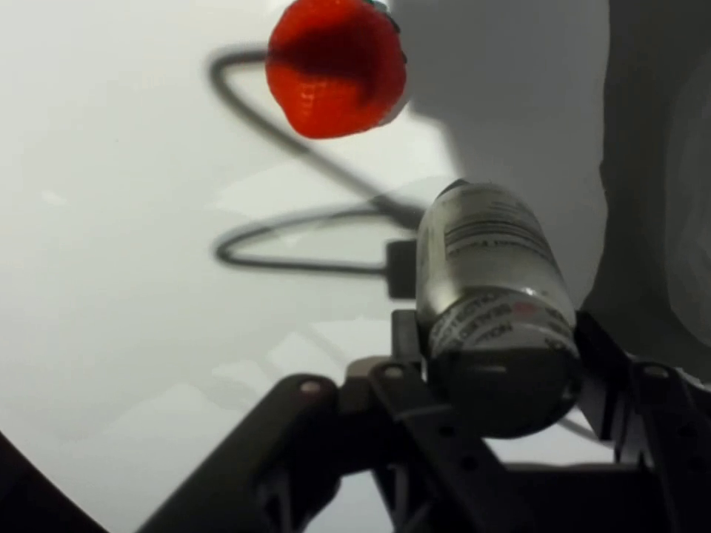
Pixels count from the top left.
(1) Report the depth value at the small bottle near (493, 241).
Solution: 14.8 centimeters
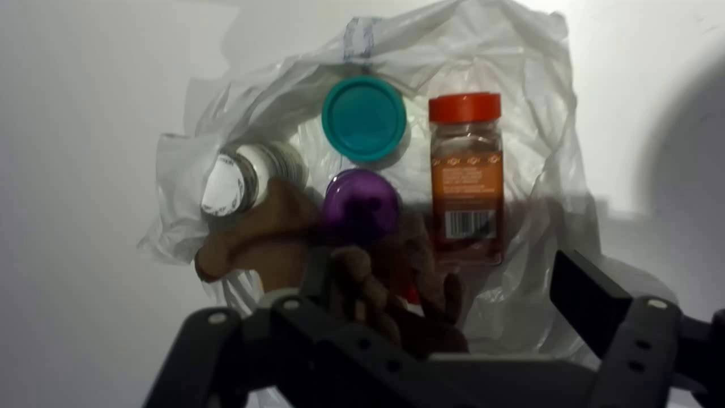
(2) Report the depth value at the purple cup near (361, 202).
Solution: 26.0 centimeters
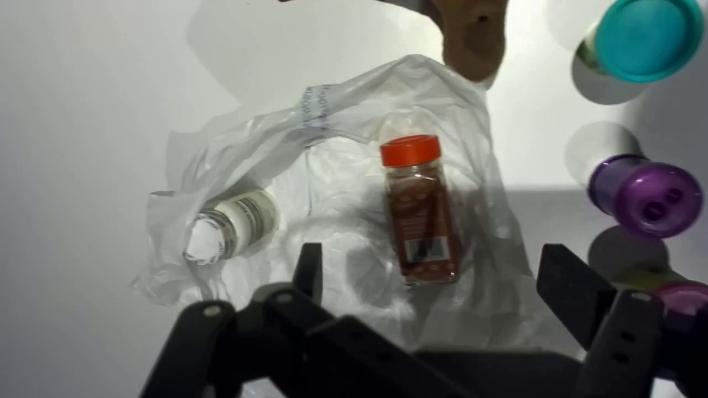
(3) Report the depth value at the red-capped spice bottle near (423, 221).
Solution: 28.6 centimeters
